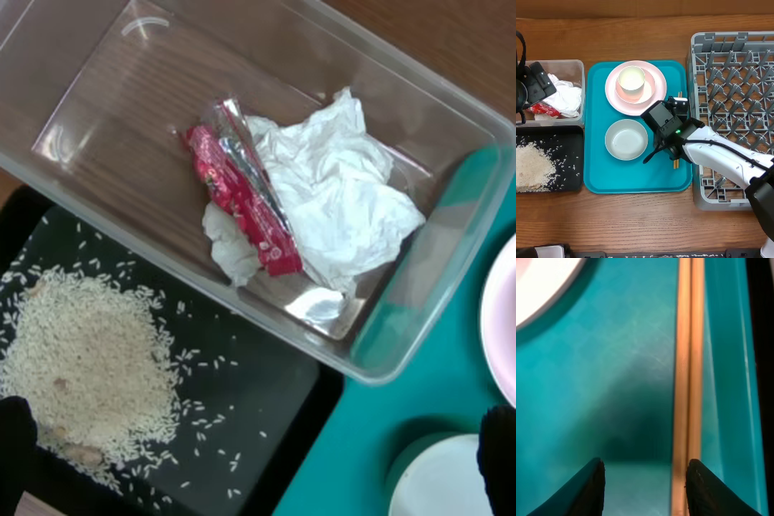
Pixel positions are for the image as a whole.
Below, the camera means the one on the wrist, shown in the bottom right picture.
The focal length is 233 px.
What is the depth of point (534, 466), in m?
0.128
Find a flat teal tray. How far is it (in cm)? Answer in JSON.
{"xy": [596, 387], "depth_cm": 12.8}
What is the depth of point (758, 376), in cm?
12.0
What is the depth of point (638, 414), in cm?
12.7
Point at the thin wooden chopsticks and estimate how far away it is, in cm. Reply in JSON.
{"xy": [688, 365], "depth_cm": 12.3}
